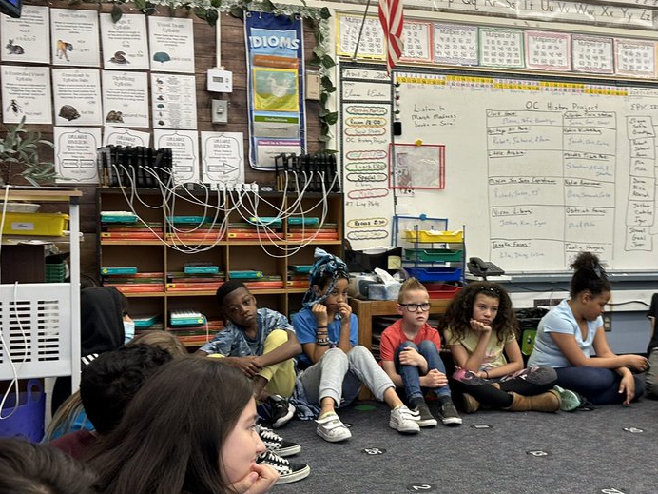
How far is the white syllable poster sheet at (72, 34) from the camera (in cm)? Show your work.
Opposite edges: (75, 9), (75, 66)
Real span ≈ 34.8 cm
Span in pixels = 66 - 9 = 57 px
Focal length ≈ 810 px
Depth = focal length × real span / span in pixels = 810 × 34.8 / 57 = 494.5 cm
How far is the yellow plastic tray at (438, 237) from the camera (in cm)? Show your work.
Opposite edges: (404, 236), (464, 236)
Real span ≈ 37.6 cm
Span in pixels = 464 - 404 = 60 px
Depth = focal length × real span / span in pixels = 810 × 37.6 / 60 = 507.6 cm
